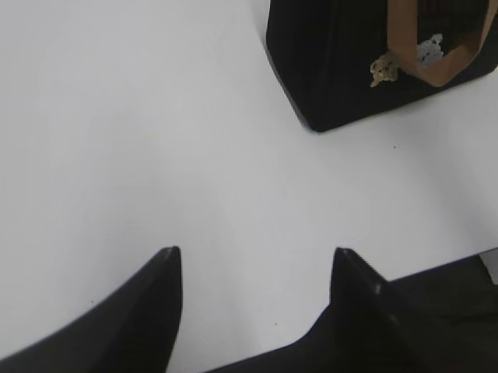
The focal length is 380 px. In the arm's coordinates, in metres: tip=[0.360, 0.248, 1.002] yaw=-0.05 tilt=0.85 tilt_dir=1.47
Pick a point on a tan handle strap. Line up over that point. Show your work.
Tan handle strap: at (403, 15)
Going straight down, the gripper lands at: (239, 339)
Gap right in the picture ≈ 0.116 m
Gap up in the picture ≈ 0.218 m
Picture right, in the arm's axes = (cos(yaw), sin(yaw)) = (cos(-0.05), sin(-0.05)) = (0.999, -0.050)
Picture up, in the arm's axes = (-sin(yaw), cos(yaw)) = (0.050, 0.999)
Move = gap right × picture right + gap up × picture up = 0.116 × (0.999, -0.050) + 0.218 × (0.050, 0.999) = (0.127, 0.212) m
Target = tip + move = (0.360, 0.248) + (0.127, 0.212) = (0.487, 0.460) m
Distance to move = √(0.127² + 0.212²) = 0.247 m
Lined up already (within 0.02 m)? 0.247 ≥ 0.02, so no
